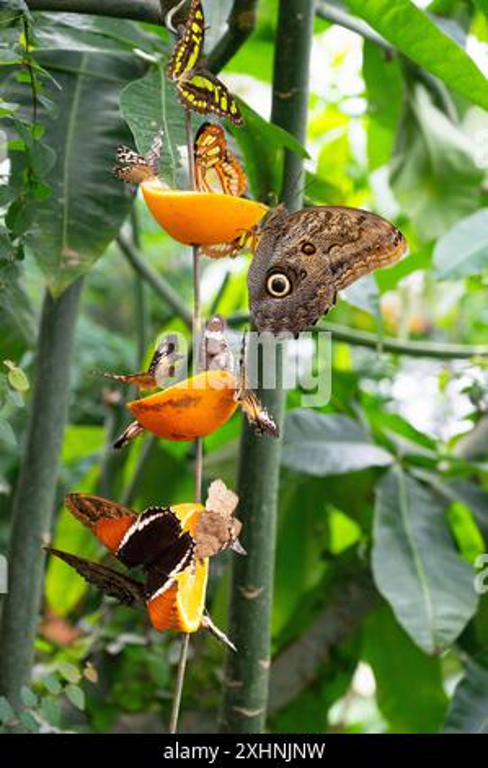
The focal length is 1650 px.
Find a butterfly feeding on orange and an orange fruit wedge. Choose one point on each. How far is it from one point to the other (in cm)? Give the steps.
Butterfly feeding on orange: at (219, 178), depth ≈ 100.1 cm
Orange fruit wedge: at (185, 587), depth ≈ 92.4 cm
Difference in the image plane ≈ 23.8 cm
Depth difference = 100.1 − 92.4 = 7.7 cm
Distance = √(difference in the image plane² + depth difference²) = √(23.8² + 7.7²) = 25.0 cm
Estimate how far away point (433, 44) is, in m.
1.291
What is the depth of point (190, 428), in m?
0.927
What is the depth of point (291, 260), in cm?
98.6
